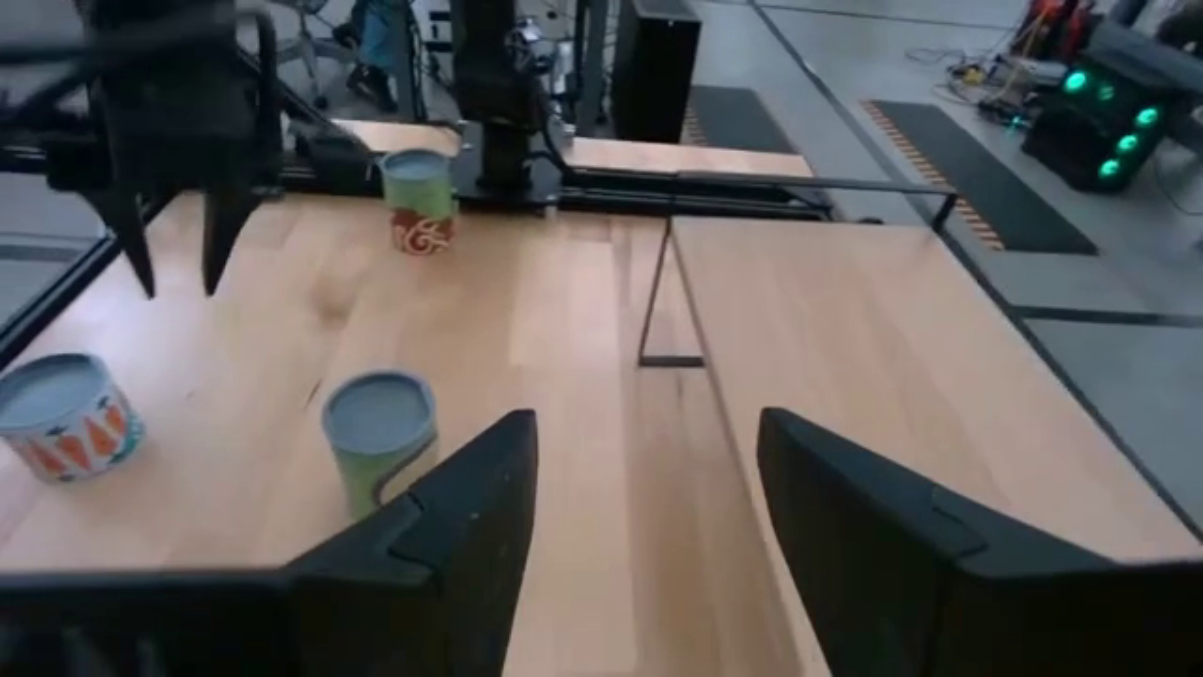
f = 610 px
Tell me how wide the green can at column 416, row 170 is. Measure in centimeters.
6.2 centimeters
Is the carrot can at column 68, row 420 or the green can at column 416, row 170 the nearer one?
the carrot can
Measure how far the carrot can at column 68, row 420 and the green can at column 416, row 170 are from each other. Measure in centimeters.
32.6 centimeters
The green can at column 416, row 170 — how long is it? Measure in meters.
0.102 meters
